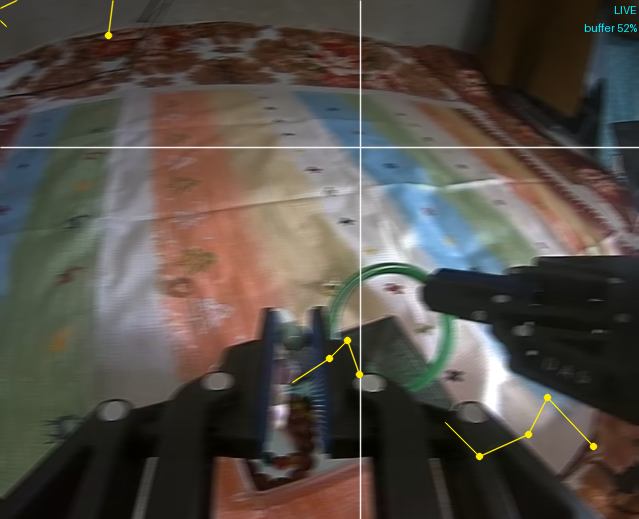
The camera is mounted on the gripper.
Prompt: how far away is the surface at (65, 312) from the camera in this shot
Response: 9.7 in

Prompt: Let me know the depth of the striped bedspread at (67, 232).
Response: 12.1 in

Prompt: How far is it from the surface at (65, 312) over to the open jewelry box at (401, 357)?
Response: 11.7 in

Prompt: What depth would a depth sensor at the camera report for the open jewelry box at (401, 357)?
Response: 9.6 in

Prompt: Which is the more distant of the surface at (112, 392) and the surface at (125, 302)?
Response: The surface at (125, 302)

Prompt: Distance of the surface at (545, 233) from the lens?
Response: 20.3 in

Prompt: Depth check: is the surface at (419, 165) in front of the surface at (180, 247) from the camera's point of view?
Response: No

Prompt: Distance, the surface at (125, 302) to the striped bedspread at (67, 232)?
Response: 5.3 in

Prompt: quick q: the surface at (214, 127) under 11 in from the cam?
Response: No

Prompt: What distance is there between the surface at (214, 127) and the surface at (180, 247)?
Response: 11.2 in

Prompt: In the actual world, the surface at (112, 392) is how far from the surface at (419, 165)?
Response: 22.0 in

